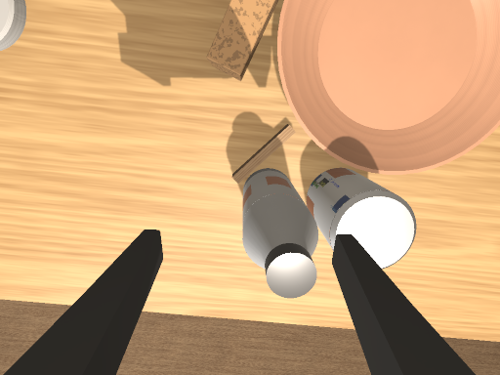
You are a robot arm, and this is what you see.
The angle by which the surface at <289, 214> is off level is 66°.
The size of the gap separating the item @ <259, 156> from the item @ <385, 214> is 0.058 m.
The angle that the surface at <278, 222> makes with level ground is 66°.
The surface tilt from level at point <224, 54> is 0°.
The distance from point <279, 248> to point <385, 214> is 0.117 m.
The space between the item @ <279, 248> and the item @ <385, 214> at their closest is 0.016 m.
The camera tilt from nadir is 14°.
